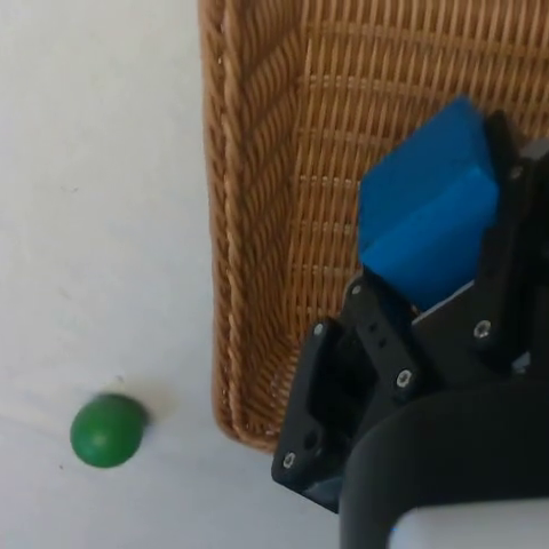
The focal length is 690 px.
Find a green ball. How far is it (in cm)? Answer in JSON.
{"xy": [106, 428], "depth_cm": 42.8}
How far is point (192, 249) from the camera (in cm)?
37.9
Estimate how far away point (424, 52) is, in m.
0.298
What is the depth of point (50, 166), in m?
0.349
